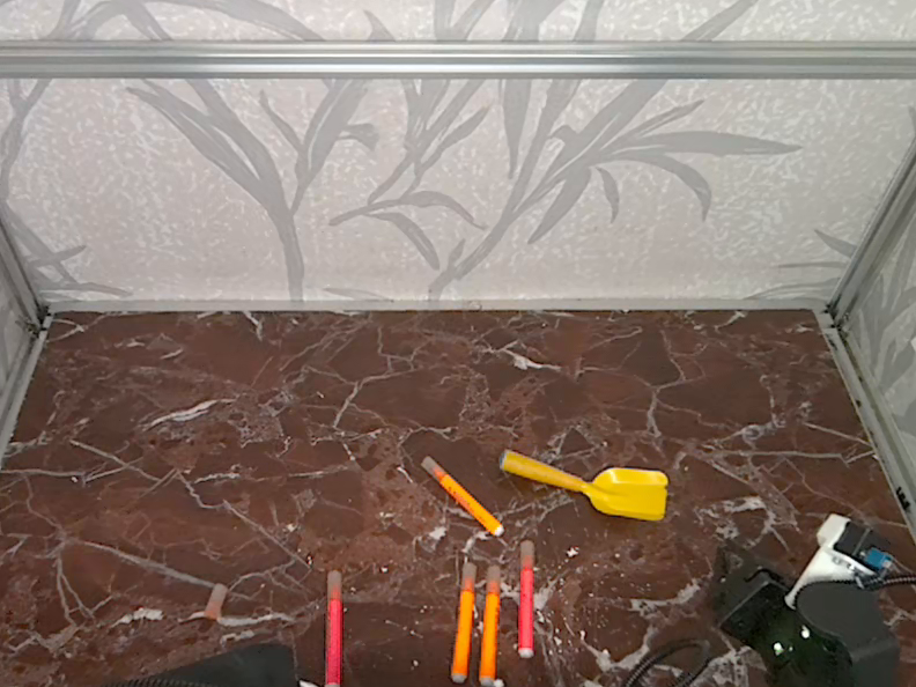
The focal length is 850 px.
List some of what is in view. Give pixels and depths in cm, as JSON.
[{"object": "yellow toy scoop", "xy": [625, 492], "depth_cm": 103.5}]
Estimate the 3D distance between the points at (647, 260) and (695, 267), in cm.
7.8
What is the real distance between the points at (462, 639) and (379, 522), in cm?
17.6
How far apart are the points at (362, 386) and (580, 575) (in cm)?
37.8
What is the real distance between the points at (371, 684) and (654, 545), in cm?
36.5
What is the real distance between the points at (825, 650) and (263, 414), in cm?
71.7
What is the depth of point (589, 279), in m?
1.257
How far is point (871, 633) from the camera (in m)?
0.604
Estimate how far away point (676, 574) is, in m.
0.973
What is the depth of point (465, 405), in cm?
113.0
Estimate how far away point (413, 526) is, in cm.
101.2
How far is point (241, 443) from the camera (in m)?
1.089
